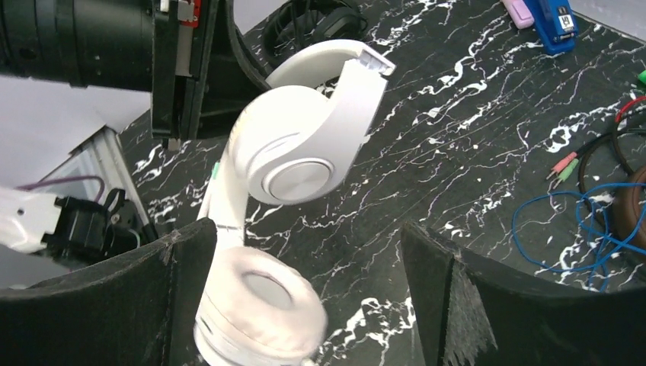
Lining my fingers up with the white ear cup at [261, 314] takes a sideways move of 1.0 in left.
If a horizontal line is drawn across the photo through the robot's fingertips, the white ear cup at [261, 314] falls below it.
